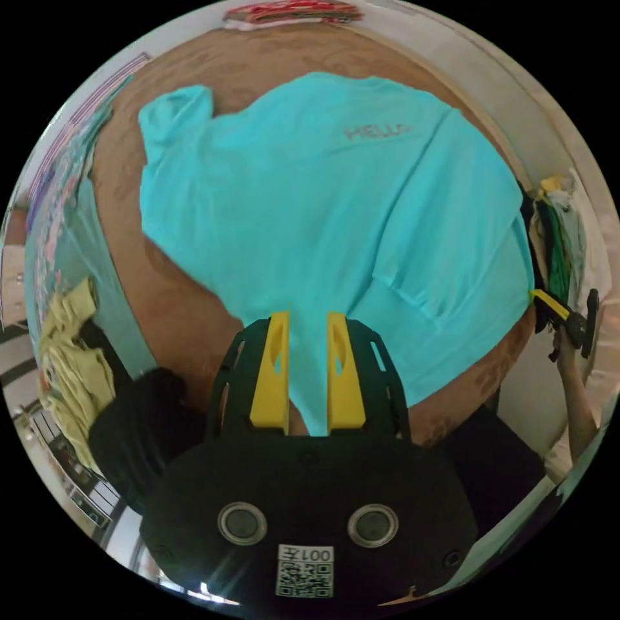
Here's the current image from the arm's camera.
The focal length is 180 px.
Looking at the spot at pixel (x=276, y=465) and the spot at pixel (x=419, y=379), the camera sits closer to the spot at pixel (x=276, y=465).
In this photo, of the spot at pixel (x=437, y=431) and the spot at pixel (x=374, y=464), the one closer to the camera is the spot at pixel (x=374, y=464).
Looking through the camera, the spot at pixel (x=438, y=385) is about 232 millimetres away.
